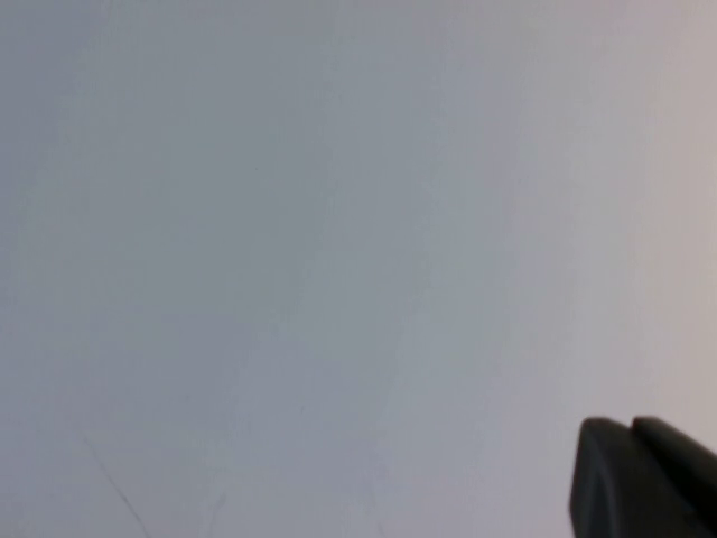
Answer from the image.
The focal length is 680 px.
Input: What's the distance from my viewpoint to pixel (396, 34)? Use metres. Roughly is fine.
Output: Around 0.50 m.
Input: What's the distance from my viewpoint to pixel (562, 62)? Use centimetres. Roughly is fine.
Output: Around 52 cm.
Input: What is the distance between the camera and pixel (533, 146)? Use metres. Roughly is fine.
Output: Around 0.53 m.
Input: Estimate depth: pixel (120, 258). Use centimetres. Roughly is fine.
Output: Around 51 cm.
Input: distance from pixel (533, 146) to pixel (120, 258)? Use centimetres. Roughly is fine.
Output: Around 33 cm.
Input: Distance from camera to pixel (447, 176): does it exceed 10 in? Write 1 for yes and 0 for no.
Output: 1
